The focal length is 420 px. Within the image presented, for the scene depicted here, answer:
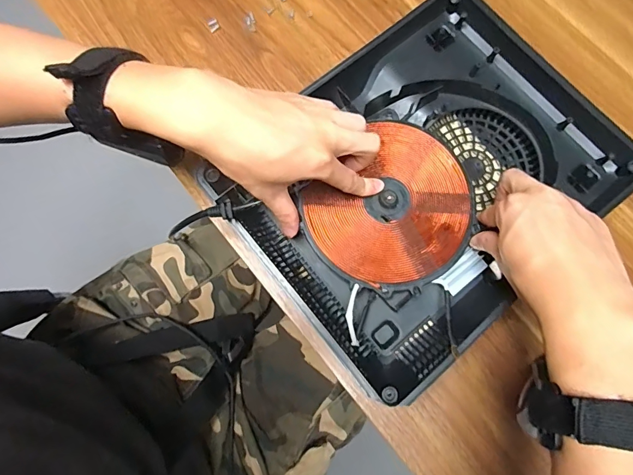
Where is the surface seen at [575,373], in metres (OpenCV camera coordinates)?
(0.144, 0.075, 0.236)

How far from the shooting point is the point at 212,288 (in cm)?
58.0

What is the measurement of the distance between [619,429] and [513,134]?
0.988ft

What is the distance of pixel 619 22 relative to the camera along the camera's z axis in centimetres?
48.4

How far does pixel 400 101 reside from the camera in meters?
0.427

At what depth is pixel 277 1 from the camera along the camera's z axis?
18.55 inches

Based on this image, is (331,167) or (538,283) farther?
(331,167)

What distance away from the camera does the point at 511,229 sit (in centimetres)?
29.5

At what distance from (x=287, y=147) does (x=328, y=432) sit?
40.9 centimetres

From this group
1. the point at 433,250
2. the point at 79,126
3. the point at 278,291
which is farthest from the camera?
the point at 278,291

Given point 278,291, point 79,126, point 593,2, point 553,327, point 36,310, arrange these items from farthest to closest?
point 36,310
point 593,2
point 278,291
point 79,126
point 553,327

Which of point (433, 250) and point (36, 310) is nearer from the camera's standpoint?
point (433, 250)

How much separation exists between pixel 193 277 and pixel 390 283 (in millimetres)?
307

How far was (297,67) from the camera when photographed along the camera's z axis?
0.468m

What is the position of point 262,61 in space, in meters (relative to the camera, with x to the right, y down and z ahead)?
(-0.062, -0.204, 0.468)

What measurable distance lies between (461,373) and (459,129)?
24.4 centimetres

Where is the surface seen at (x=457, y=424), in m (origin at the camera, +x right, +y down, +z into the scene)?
(0.128, 0.169, 0.390)

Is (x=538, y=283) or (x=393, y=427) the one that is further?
(x=393, y=427)

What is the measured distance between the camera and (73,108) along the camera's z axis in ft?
0.899

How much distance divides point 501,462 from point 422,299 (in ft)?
0.499

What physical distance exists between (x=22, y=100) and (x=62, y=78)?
3.6 centimetres

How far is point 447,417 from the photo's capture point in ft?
1.285

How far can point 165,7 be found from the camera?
0.484 meters
